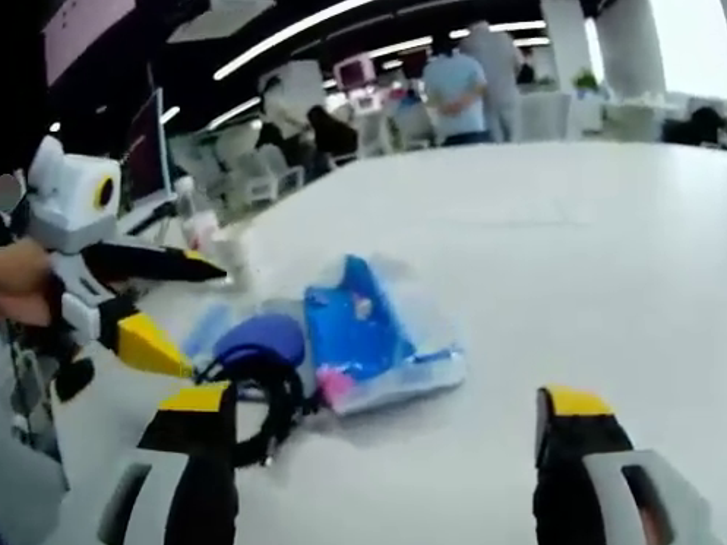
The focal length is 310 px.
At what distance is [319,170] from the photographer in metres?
2.872

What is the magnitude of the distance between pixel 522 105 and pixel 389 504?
72.21 inches

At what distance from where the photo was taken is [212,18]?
6.527 ft

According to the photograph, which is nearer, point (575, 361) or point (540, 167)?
point (575, 361)

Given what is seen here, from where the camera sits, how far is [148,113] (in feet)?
1.682

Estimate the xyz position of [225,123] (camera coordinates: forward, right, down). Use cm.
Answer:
(472.6, -253.2, -264.3)

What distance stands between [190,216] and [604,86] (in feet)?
11.791

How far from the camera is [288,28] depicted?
129.05 inches

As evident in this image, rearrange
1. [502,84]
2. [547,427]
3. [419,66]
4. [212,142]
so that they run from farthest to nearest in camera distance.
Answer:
[212,142], [419,66], [502,84], [547,427]

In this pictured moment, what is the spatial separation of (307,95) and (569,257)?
573.1cm

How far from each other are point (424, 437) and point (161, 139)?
2.252 ft

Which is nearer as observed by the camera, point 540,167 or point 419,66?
point 540,167

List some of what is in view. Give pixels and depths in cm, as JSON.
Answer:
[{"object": "bag", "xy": [367, 329], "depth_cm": 23.2}]

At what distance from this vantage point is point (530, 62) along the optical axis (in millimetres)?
3991

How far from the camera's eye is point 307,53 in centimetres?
458.2

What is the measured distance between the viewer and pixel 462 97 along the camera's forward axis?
6.495 ft

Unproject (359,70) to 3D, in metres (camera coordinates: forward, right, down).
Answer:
(2.948, -0.080, -2.263)

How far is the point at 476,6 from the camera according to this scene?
3.702 metres
